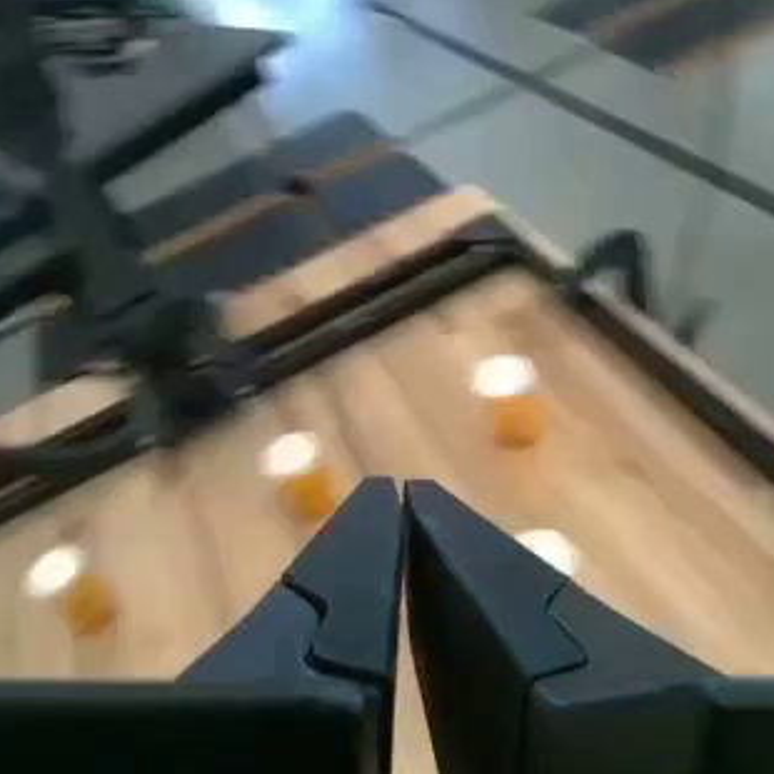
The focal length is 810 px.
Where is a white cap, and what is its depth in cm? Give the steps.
Pixel: (503, 375)
Edge pixels: (473, 377), (535, 377)
Size in pixels = 535 - 473 = 62 px
Physical size ≈ 4.8 cm
Distance from the camera = focal length * physical size / size in pixels = 810 * 4.8 / 62 = 62.7 cm
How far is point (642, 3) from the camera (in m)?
3.279
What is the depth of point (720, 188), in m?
2.239
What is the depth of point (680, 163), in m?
2.388
